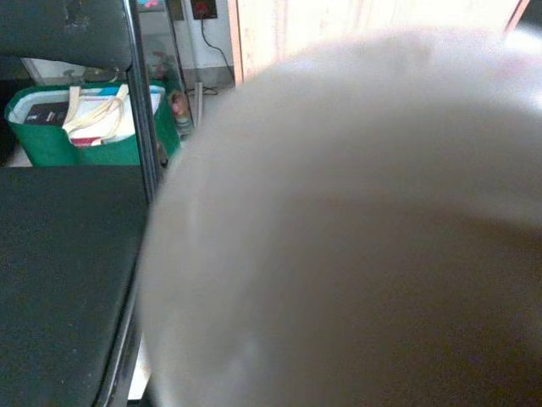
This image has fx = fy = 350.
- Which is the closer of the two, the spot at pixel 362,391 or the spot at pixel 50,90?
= spot at pixel 362,391
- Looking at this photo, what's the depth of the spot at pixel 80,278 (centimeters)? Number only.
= 38.2
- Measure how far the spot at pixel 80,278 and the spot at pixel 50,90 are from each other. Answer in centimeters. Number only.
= 74.3
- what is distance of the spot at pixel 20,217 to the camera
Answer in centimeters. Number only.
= 44.1
